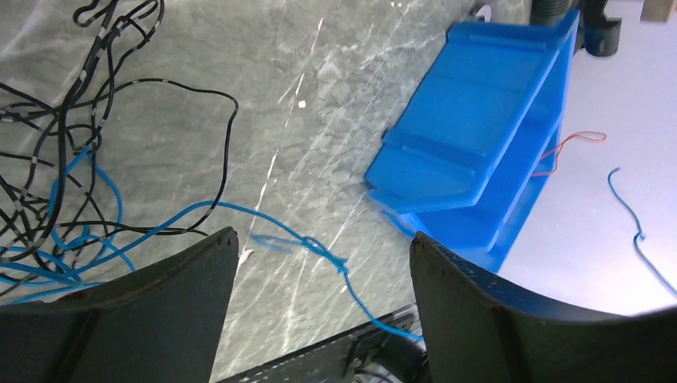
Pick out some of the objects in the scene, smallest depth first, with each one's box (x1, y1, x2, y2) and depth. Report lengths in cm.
1. black cable: [0, 0, 239, 273], 15.9 cm
2. blue plastic box: [365, 11, 579, 272], 29.7 cm
3. red wire: [532, 131, 607, 177], 65.8 cm

